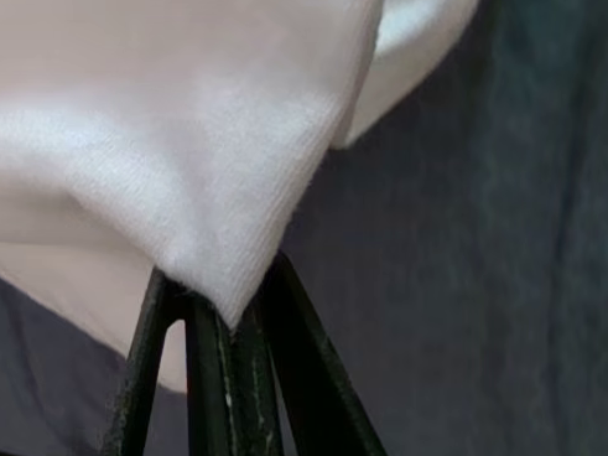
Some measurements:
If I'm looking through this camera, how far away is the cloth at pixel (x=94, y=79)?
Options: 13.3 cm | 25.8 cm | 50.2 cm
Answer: 13.3 cm
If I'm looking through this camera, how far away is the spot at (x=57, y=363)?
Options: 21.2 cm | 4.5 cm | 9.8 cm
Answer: 21.2 cm
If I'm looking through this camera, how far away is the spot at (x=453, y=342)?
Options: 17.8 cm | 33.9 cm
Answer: 17.8 cm
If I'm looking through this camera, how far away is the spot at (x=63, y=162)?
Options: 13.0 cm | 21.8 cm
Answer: 13.0 cm
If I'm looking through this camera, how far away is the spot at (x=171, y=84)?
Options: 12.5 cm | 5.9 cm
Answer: 12.5 cm
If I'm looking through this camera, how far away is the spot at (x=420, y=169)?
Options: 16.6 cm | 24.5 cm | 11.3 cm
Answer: 16.6 cm
